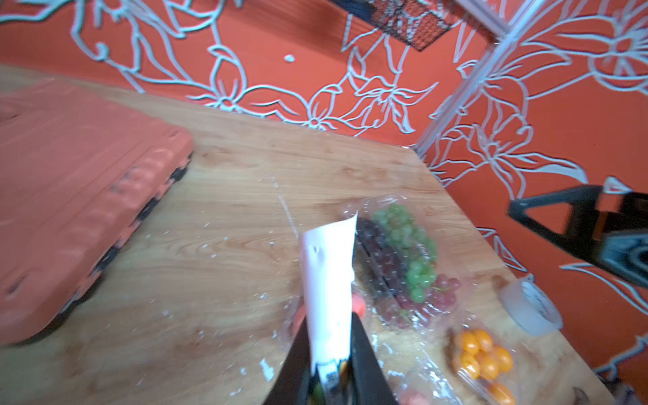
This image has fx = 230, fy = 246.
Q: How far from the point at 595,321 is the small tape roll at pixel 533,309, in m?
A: That's roughly 0.246 m.
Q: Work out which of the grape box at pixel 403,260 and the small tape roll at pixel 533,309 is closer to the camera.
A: The nearer one is the grape box.
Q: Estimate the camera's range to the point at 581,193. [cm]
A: 20.9 cm or so.
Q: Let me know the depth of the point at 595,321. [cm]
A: Looks like 52.1 cm.
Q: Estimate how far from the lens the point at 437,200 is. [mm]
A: I'd estimate 659 mm.
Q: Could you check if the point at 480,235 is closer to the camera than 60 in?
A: yes
